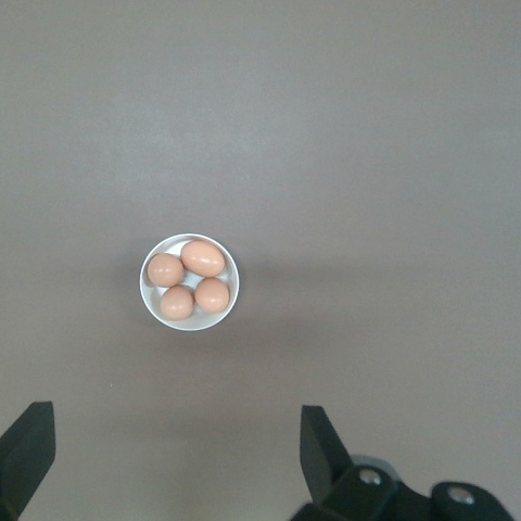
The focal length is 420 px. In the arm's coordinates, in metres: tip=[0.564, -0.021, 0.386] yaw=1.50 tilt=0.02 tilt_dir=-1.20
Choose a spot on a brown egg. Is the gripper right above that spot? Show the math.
Brown egg: pixel (202, 257)
Going straight down, the gripper lands at: (202, 275)
Error right in the picture ≈ -0.001 m
Error up in the picture ≈ 0.022 m
Picture right, in the arm's axes = (cos(yaw), sin(yaw)) = (cos(1.50), sin(1.50)) = (0.071, 0.997)
Picture up, in the arm's axes = (-sin(yaw), cos(yaw)) = (-0.997, 0.071)
Move = error right * picture right + error up * picture up = -0.001 * (0.071, 0.997) + 0.022 * (-0.997, 0.071) = (-0.022, 0.001) m
New position = tip + move = (0.564, -0.021) + (-0.022, 0.001) = (0.542, -0.020) m
Length of the move = sqrt((-0.022)^2 + 0.001^2) = 0.022 m
Lined up (within 0.02 m)? 0.022 >= 0.02, so no
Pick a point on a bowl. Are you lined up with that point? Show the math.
Bowl: pixel (200, 319)
Going straight down, the gripper lands at: (202, 275)
Error right in the picture ≈ -0.004 m
Error up in the picture ≈ -0.055 m
Picture right, in the arm's axes = (cos(yaw), sin(yaw)) = (cos(1.50), sin(1.50)) = (0.071, 0.997)
Picture up, in the arm's axes = (-sin(yaw), cos(yaw)) = (-0.997, 0.071)
Move = error right * picture right + error up * picture up = -0.004 * (0.071, 0.997) + (-0.055) * (-0.997, 0.071) = (0.055, -0.008) m
New position = tip + move = (0.564, -0.021) + (0.055, -0.008) = (0.619, -0.029) m
Length of the move = sqrt(0.055^2 + (-0.008)^2) = 0.056 m
Lined up (within 0.02 m)? 0.056 >= 0.02, so no
